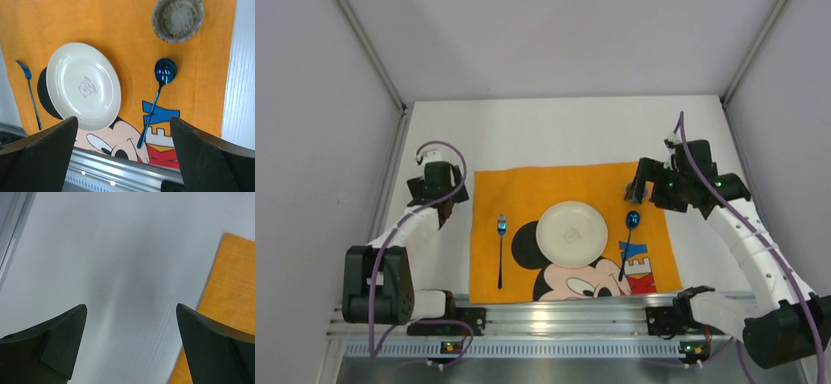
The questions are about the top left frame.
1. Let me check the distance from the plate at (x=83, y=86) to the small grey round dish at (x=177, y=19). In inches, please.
9.3 in
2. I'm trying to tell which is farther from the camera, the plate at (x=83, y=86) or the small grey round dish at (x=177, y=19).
the plate
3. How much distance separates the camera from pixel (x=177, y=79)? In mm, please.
278 mm
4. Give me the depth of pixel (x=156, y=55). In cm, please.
28.1 cm
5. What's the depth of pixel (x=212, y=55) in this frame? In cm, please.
24.6 cm
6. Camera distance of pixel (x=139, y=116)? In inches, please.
13.0 in
